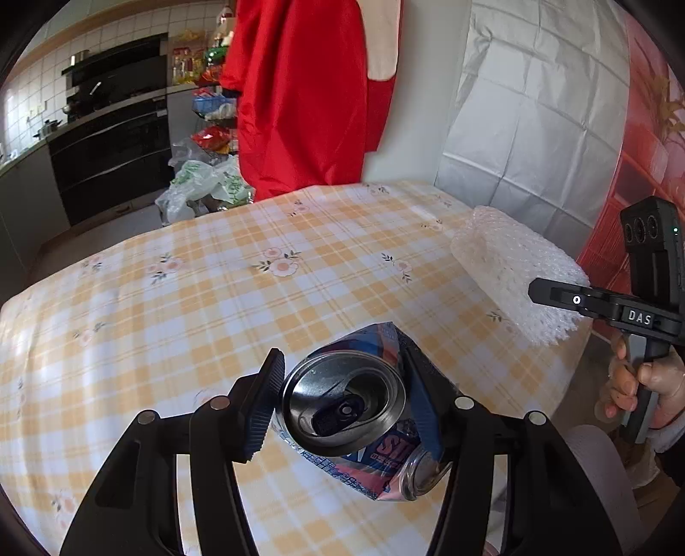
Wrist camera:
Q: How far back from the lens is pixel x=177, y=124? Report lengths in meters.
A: 1.189 m
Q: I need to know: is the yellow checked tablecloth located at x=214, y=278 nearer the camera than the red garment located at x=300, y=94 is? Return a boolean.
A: true
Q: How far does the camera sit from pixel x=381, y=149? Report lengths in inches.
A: 22.9 in
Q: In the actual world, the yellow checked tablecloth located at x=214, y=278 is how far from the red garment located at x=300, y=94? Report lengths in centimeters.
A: 35.1 cm
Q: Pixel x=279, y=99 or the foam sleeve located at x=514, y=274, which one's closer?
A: the foam sleeve located at x=514, y=274
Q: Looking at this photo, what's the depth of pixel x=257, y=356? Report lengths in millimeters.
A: 257 mm
